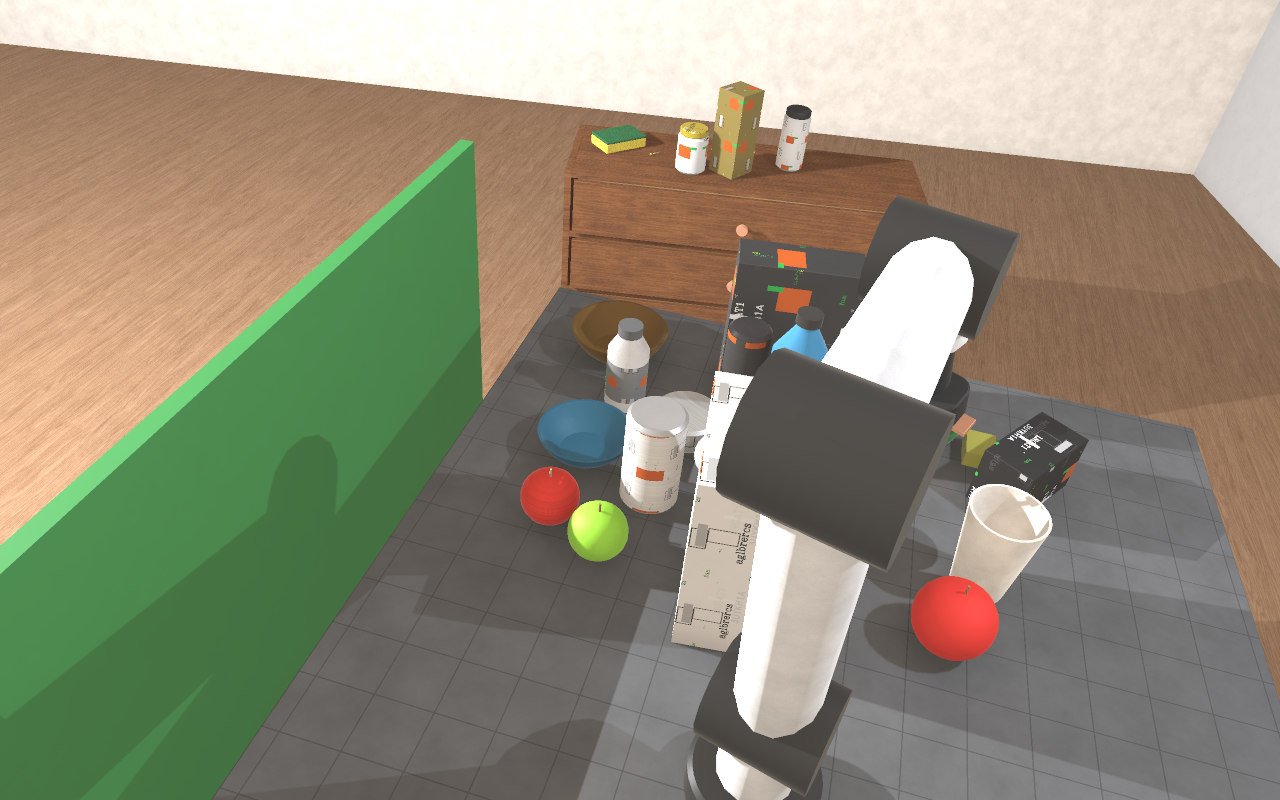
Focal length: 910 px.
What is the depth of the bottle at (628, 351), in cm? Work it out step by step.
Actual size: about 12.1 cm
Edges: (622, 411), (632, 318)
Apparent size = sqrt((632 - 622)^2 + (411 - 318)^2) = 94 px
Depth = focal length * actual size / apparent size = 910 * 12.1 / 94 = 117.1 cm
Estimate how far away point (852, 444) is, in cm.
42.6
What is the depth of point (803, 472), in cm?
43.3
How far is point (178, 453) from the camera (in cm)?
80.1
